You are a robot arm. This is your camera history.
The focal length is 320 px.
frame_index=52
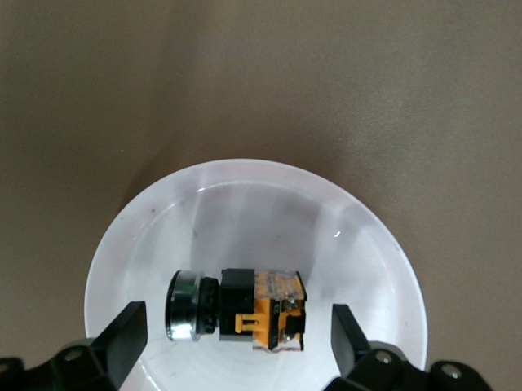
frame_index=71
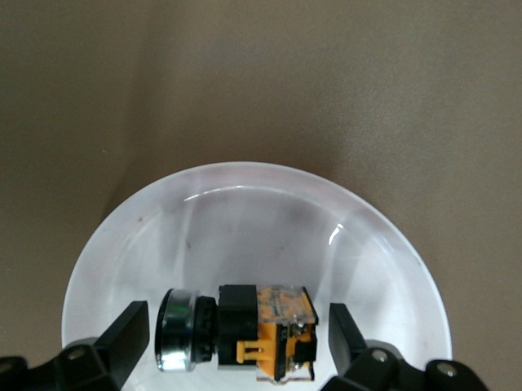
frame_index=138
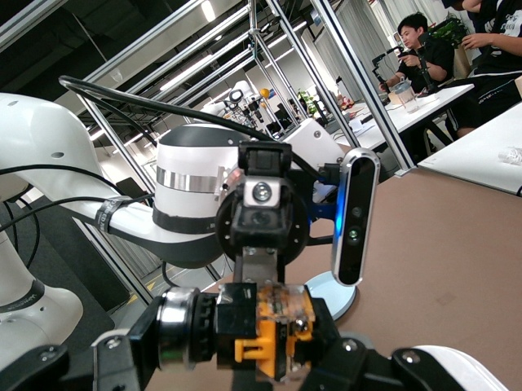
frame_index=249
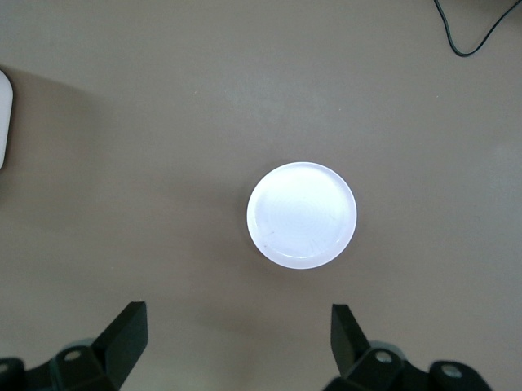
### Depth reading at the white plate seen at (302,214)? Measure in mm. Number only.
549

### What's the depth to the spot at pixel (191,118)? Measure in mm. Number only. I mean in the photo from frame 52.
177

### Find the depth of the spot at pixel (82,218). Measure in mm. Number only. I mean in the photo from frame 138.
394

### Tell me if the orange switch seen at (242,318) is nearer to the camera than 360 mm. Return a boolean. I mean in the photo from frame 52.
True

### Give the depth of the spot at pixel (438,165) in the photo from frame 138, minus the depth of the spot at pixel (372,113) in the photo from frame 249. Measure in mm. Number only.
559

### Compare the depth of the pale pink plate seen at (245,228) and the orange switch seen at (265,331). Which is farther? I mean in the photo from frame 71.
pale pink plate

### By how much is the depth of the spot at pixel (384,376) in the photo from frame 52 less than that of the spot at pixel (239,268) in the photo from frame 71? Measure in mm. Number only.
66

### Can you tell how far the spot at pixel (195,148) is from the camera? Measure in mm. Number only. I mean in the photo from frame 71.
158

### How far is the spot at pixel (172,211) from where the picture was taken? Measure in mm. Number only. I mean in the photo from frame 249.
559

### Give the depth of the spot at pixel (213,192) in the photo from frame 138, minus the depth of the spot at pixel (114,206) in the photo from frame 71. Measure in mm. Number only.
136

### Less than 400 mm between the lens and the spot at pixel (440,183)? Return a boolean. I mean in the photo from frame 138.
False

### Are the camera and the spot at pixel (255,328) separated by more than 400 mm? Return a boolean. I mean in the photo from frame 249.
True

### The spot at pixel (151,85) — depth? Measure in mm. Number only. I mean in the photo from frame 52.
177

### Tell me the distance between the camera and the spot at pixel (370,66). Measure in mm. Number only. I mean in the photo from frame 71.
145

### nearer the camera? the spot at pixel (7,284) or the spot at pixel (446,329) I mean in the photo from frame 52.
spot at pixel (446,329)

